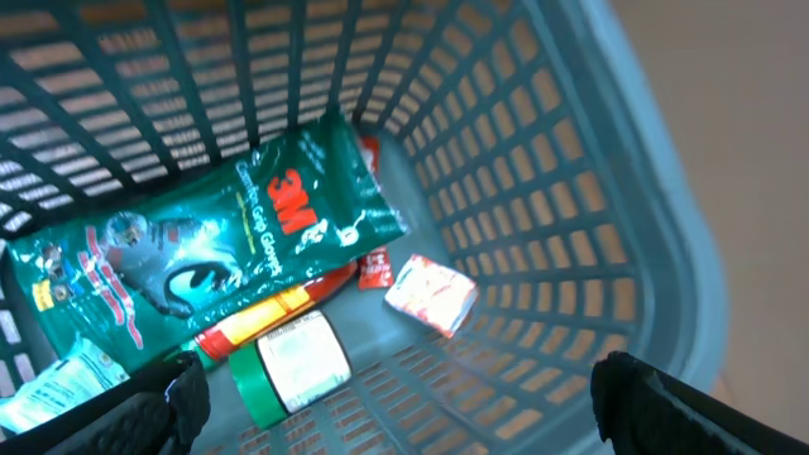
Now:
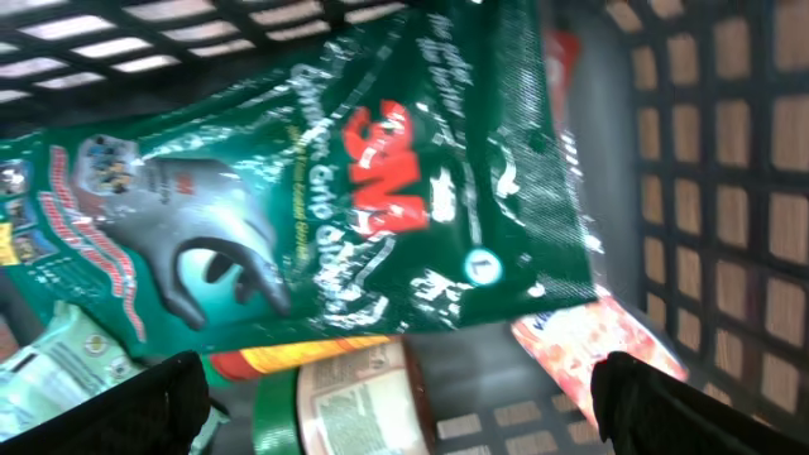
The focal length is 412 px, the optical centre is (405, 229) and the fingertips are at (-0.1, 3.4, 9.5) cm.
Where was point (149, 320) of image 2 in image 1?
[147, 330]
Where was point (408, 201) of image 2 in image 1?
[306, 212]
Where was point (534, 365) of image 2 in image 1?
[406, 322]
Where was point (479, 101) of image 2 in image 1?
[330, 163]
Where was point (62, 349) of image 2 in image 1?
[86, 358]
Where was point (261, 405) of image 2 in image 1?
[237, 363]
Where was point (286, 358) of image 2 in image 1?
[248, 326]
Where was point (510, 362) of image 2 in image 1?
[392, 325]
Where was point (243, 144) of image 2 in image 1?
[209, 207]
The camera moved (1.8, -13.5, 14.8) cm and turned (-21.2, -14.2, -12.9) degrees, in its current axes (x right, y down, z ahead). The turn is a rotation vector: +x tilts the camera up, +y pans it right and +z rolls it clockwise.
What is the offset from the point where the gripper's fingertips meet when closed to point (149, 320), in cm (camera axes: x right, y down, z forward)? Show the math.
Match in image 1: (147, 330)
Lens distortion: small
With the camera's turn undone = (147, 330) rotated by (21.2, 14.2, 12.9) degrees = (274, 130)
Shift in y = 130 - 320 = -190 px
Pixels from centre = 130 - 229 = -99 px
Depth = (focal length × move down - pixels from centre × move ahead) / shift = (412 × (-13.5) - (-99) × 14.8) / (-190) = (-5562 - (-1465.2)) / (-190) = -4096.8 / (-190) = 21.6 cm
Right of the camera ≈ -13.6 cm
Down from the camera ≈ 4.8 cm
From the fingertips = (right, down, depth) - fingertips = (-13.6, 4.8, 21.6) - (-0.1, 3.4, 9.5) = (-13.5, 1.4, 12.1) cm
Would the fingertips close on that exact spot? no
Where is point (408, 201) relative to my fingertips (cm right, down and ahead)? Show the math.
Match in image 1: (306, 212)
Lens distortion: small
With the camera's turn undone = (306, 212) rotated by (21.2, 14.2, 12.9) degrees = (431, 40)
Shift in y = 40 - 201 = -161 px
Pixels from centre = 40 - 229 = -189 px
Depth = (focal length × move down - pixels from centre × move ahead) / shift = (412 × (-13.5) - (-189) × 14.8) / (-161) = (-5562 - (-2797.2)) / (-161) = -2764.8 / (-161) = 17.2 cm
Right of the camera = (x - centre x) × depth / focal length = (408 - 405) × 17.2 / 412 = 0.1 cm
Down from the camera = (y - centre y) × depth / focal length = (201 - 229) × 17.2 / 412 = -1.2 cm
From the fingertips = (right, down, depth) - fingertips = (0.1, -1.2, 17.2) - (-0.1, 3.4, 9.5) = (0.2, -4.6, 7.7) cm
Would the fingertips close on that exact spot? no
